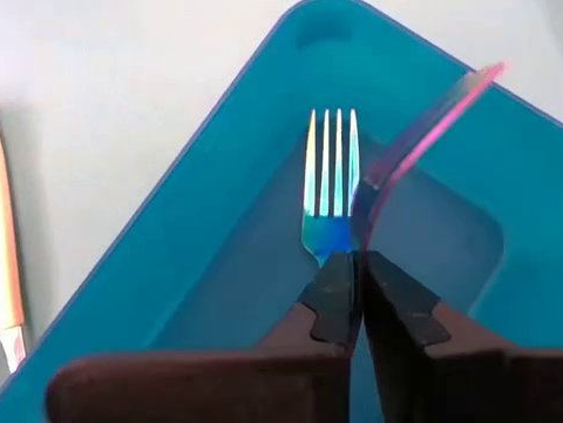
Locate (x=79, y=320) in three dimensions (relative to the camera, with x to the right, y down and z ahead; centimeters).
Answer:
(-6.6, 3.5, 12.9)

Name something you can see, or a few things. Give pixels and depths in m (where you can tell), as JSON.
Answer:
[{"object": "iridescent fork", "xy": [333, 187], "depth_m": 0.164}, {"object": "blue bin", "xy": [550, 293]}]

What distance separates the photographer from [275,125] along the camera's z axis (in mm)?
158

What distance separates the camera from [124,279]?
140 millimetres

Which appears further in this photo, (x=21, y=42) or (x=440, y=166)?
(x=21, y=42)

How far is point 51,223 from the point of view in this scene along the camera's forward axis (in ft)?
0.61

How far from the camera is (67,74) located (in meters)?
0.20

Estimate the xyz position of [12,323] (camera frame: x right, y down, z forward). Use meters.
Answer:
(-0.114, 0.048, 0.170)

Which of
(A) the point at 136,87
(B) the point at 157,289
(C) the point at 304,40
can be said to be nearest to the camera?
(C) the point at 304,40

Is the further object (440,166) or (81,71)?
(81,71)

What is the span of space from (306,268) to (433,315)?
0.10 meters

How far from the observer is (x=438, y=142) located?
0.16 m

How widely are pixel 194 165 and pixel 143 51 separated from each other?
0.326ft

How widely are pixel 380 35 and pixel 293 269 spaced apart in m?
0.10

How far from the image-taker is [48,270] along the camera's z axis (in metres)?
0.18

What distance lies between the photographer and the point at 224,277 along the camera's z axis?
0.560 feet

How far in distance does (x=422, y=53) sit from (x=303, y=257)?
0.308 feet

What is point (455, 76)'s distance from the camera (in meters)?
0.12
